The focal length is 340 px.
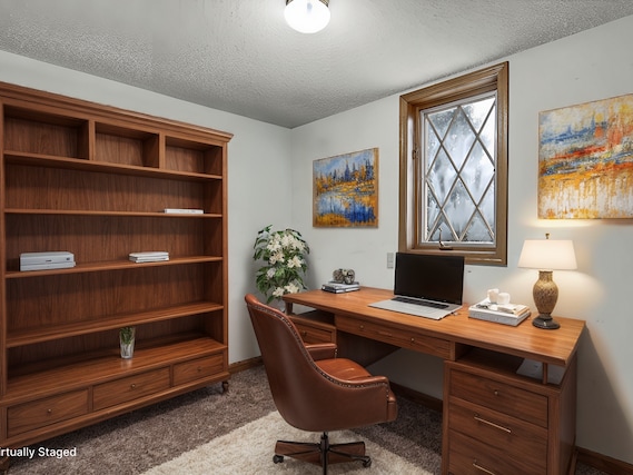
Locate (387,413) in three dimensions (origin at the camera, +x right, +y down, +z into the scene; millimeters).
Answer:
(357, 878, 1660)

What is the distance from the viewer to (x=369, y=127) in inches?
115

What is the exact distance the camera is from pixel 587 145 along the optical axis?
179 centimetres

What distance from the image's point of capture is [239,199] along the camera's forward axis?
10.9 feet

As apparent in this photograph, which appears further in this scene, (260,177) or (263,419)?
(260,177)

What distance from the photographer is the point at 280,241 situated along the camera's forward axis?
3189 millimetres

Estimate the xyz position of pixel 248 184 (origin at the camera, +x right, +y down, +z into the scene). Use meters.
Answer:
(-0.67, -0.53, 3.36)

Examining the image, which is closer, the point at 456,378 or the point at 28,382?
the point at 456,378

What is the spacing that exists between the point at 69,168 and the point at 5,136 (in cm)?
36

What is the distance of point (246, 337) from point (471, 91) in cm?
290

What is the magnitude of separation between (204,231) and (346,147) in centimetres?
152

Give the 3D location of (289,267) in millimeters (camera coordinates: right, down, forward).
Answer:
(-244, 280, 3138)

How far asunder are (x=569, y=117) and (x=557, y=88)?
0.65 feet

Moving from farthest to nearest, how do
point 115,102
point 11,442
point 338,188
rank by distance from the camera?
point 338,188, point 115,102, point 11,442

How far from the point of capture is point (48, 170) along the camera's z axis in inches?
92.3

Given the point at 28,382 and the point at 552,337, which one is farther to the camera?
the point at 28,382

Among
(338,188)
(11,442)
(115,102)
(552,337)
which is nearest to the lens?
(552,337)

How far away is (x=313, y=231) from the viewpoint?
3493 millimetres

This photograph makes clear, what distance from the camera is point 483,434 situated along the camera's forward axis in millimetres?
1595

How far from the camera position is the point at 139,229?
273 cm

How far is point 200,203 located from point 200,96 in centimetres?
90

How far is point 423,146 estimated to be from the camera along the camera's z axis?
106 inches

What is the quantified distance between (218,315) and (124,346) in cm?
70
